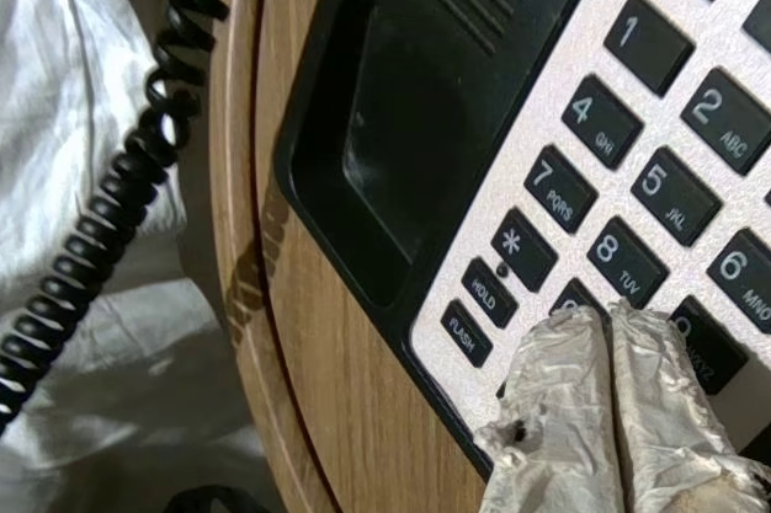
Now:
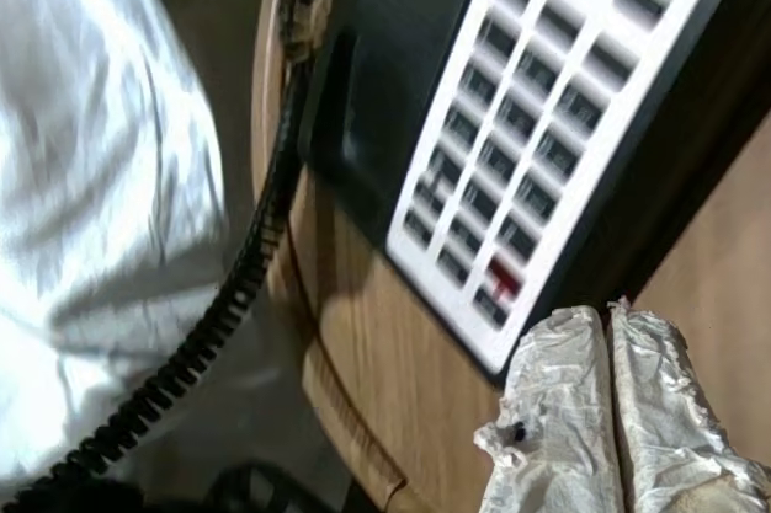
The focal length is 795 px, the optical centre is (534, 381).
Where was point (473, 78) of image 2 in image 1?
[604, 132]
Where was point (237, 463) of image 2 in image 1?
[193, 488]
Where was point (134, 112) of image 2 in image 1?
[55, 57]
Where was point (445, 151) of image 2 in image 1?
[535, 244]
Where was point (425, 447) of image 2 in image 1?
out of view
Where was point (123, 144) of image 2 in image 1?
[41, 99]
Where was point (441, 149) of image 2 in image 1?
[529, 238]
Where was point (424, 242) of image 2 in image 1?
[485, 377]
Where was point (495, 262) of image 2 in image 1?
hidden
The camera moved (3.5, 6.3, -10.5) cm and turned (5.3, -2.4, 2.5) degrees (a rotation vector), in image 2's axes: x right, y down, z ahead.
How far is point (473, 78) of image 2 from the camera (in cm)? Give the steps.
Same point in image 1: (604, 132)
Lens distortion: small
Corrected for the turn = (604, 132) rotated by (-5.3, 2.4, -2.5) degrees = (626, 206)
Disparity in x = 626 − 473 = 153 px
Pixels from centre = 626 − 534 = 92 px
Depth = (focal length × move right − pixels from centre × move ahead) ÷ disparity = (795 × 3.5 − 92 × (-10.5)) ÷ 153 = (2782.5 − (-966)) ÷ 153 = 3748.5 ÷ 153 = 24.5 cm
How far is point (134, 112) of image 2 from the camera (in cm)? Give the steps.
Same point in image 1: (55, 57)
Lens distortion: small
Corrected for the turn = (55, 57) rotated by (-5.3, 2.4, -2.5) degrees = (102, 165)
Disparity in y = 165 − 112 = 53 px
Pixels from centre = 165 − 381 = -216 px
Depth = (focal length × move down − pixels from centre × move ahead) ÷ disparity = (795 × 6.3 − (-216) × (-10.5)) ÷ 53 = (5008.5 − 2268) ÷ 53 = 2740.5 ÷ 53 = 51.7 cm
